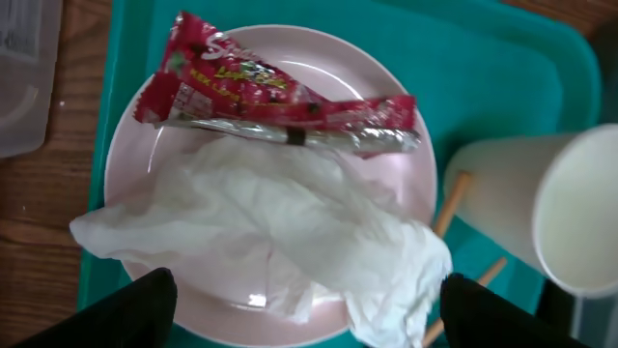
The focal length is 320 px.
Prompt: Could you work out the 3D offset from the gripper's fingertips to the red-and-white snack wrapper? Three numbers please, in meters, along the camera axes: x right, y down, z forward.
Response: (-0.018, -0.072, 0.060)

